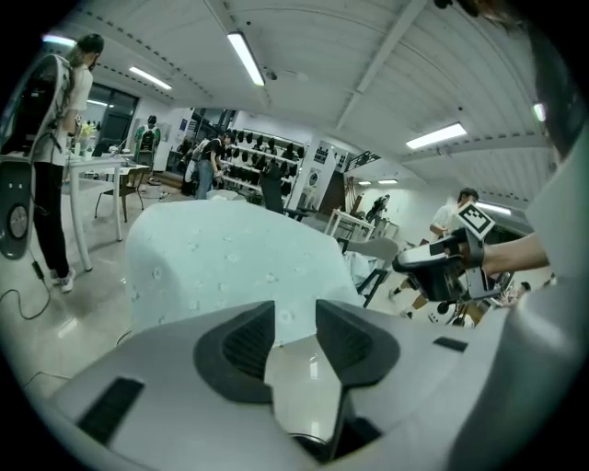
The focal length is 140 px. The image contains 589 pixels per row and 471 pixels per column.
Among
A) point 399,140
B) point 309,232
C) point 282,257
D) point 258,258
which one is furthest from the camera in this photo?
point 399,140

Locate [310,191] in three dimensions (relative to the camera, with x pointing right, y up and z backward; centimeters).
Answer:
(68.4, 175.6, -552.1)

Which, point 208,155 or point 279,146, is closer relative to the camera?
point 208,155

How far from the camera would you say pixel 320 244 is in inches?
20.99

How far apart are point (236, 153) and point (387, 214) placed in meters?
5.377

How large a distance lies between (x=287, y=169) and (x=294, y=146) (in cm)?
52.9

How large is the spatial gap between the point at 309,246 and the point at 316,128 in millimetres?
3734

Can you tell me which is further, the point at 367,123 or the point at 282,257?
the point at 367,123

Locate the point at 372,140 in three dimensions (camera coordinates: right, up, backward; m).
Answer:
(2.029, 2.447, -2.904)

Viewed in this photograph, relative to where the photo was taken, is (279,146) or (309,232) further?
(279,146)

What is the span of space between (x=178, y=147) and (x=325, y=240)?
675.3 cm

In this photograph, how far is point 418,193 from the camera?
3.468 meters

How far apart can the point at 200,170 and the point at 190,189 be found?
1393mm

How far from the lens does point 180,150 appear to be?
162.78 inches

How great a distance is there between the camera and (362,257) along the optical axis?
3.088ft

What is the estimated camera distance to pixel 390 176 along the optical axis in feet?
14.409

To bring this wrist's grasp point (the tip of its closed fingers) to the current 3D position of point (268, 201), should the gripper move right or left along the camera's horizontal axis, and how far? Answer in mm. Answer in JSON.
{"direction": "left", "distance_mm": 268}

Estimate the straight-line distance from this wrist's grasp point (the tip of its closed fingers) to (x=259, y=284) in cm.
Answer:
13.5

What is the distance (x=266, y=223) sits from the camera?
0.514 meters

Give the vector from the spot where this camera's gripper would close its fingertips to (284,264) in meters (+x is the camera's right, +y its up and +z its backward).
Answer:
(-0.029, -0.015, -0.199)

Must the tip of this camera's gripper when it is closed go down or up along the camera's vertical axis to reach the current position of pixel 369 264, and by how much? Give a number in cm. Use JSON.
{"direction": "down", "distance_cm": 18.1}

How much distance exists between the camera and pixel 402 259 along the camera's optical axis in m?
0.182

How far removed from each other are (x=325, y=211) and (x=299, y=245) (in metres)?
5.632

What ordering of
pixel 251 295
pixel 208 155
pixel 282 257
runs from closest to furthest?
pixel 251 295 → pixel 282 257 → pixel 208 155

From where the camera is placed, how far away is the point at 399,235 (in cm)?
389.4

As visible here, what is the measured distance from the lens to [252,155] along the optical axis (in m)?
2.811

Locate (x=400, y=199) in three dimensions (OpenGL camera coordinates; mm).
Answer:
(3854, 1278, -4202)
